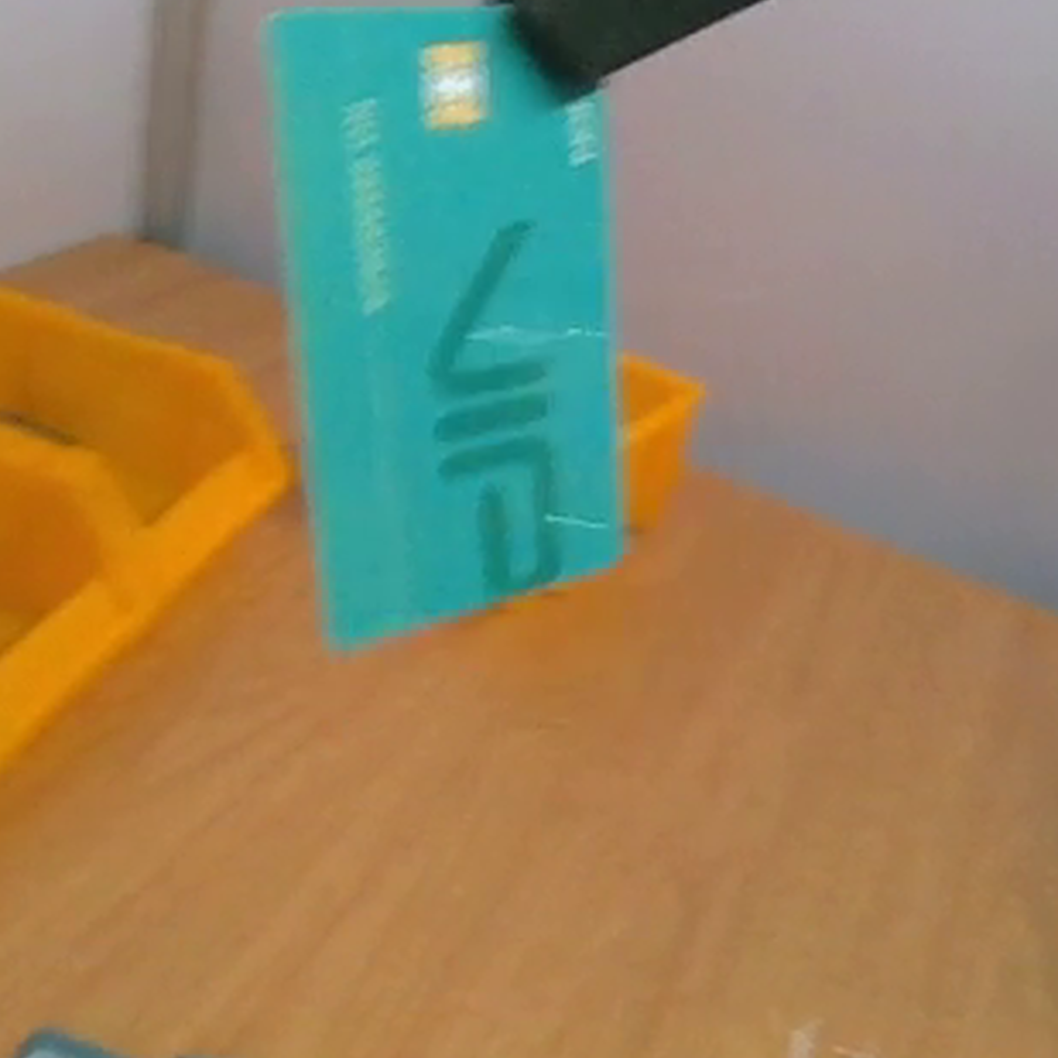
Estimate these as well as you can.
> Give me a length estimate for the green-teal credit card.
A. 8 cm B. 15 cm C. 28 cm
A.
